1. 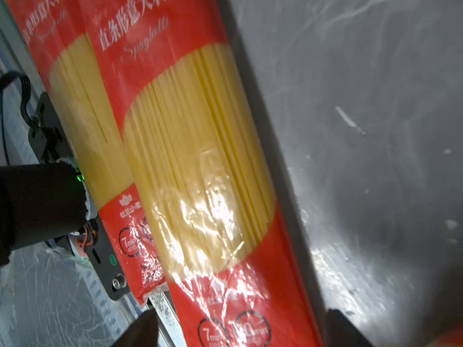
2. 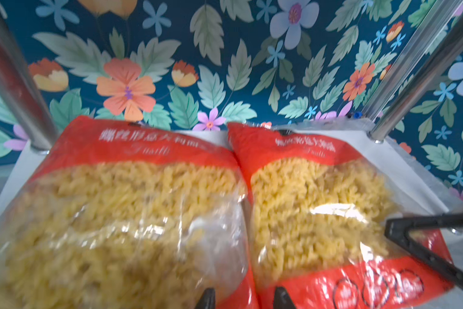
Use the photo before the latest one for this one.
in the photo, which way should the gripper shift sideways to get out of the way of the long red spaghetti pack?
Right.
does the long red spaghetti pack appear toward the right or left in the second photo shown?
Right.
